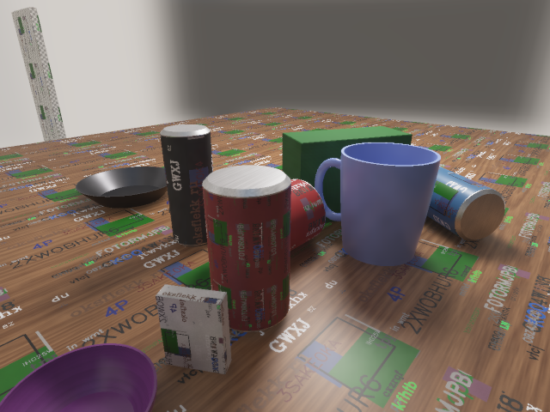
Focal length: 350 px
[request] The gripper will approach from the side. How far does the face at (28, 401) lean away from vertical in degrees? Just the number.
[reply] 30
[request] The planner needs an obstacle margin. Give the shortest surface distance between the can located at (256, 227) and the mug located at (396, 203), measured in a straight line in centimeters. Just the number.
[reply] 9.4
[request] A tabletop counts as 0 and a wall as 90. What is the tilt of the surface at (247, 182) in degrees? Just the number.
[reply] 0
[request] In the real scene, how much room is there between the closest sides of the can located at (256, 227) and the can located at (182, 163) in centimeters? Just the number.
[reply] 9.4
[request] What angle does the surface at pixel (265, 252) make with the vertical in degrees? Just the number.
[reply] 0
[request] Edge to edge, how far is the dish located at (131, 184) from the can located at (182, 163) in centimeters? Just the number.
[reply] 9.3
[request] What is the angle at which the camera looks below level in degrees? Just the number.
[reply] 23
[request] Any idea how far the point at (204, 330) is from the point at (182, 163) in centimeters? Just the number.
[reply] 19.3
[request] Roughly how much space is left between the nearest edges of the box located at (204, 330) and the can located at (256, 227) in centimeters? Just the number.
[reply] 2.6
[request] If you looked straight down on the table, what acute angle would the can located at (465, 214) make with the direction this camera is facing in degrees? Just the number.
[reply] 13
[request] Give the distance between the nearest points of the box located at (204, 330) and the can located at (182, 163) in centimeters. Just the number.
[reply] 15.7
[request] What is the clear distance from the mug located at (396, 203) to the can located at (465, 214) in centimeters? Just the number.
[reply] 4.3
